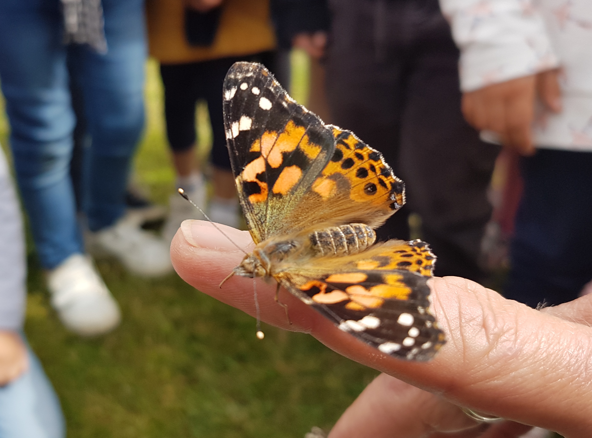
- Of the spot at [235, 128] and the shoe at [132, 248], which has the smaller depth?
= spot at [235, 128]
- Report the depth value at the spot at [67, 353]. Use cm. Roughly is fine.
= 112
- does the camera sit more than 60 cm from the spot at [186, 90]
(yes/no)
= yes
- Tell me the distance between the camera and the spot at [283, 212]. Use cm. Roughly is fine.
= 75
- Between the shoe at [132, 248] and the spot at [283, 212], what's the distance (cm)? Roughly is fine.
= 65
